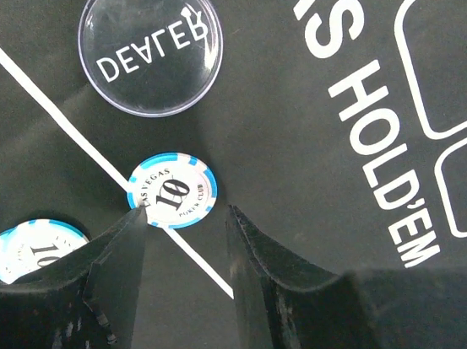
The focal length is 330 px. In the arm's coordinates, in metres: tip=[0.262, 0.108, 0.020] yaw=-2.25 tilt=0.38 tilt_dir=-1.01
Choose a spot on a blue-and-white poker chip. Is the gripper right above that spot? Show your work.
Blue-and-white poker chip: pixel (172, 191)
Spot straight below the gripper: (185, 207)
Gap right in the picture ≈ -0.005 m
Gap up in the picture ≈ 0.010 m
Picture right, in the arm's axes = (cos(yaw), sin(yaw)) = (cos(-2.25), sin(-2.25)) = (-0.628, -0.778)
Picture up, in the arm's axes = (-sin(yaw), cos(yaw)) = (0.778, -0.628)
Move = gap right * picture right + gap up * picture up = -0.005 * (-0.628, -0.778) + 0.010 * (0.778, -0.628) = (0.011, -0.002) m
Target = tip + move = (0.262, 0.108) + (0.011, -0.002) = (0.273, 0.106) m
Distance to move = sqrt(0.011^2 + (-0.002)^2) = 0.011 m
Lined up (within 0.02 m)? 0.011 < 0.02, so yes
